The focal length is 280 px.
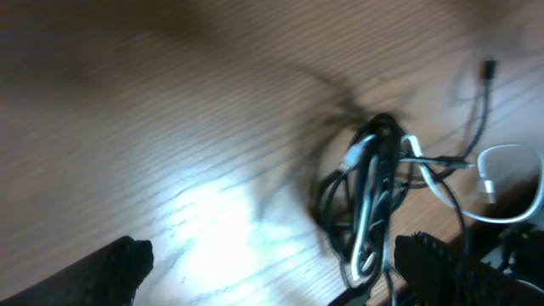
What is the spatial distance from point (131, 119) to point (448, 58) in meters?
0.281

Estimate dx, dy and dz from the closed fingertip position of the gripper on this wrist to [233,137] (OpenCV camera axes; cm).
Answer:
(-2.9, -4.6, 10.9)

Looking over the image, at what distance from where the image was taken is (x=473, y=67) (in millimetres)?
276

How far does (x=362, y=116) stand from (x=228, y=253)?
16.2 cm

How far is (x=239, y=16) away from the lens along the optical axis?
7.43 inches

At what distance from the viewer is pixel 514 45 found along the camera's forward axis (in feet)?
0.948

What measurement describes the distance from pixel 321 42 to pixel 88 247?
0.224 meters

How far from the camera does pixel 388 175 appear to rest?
0.623ft

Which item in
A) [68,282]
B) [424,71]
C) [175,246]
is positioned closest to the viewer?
[68,282]

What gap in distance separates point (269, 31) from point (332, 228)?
0.169 m

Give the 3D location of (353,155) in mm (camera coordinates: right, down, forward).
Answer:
(57, 2, 197)

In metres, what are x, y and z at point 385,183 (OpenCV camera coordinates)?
(0.077, 0.021, 0.191)

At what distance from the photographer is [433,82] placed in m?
0.261

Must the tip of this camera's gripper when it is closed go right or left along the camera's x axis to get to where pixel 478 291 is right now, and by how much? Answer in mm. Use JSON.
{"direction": "right", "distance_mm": 47}

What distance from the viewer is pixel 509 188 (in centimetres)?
33.7

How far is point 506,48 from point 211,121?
1.028 feet

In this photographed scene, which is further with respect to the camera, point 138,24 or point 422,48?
point 422,48

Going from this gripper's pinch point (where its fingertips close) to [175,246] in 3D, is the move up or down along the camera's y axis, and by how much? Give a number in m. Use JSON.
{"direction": "down", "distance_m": 0.036}

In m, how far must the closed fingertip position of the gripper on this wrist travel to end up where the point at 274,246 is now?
0.149

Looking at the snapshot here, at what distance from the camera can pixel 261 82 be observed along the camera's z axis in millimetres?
204

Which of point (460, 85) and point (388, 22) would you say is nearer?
point (388, 22)

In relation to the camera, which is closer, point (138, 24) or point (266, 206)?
point (138, 24)

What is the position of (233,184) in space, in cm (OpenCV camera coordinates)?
(-3.1, 2.4, 21.2)

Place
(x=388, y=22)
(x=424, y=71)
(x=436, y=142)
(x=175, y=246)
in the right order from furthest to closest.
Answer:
1. (x=436, y=142)
2. (x=424, y=71)
3. (x=388, y=22)
4. (x=175, y=246)

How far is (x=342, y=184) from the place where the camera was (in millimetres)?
247

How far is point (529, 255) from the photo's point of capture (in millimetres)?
290

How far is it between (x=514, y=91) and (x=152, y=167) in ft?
1.242
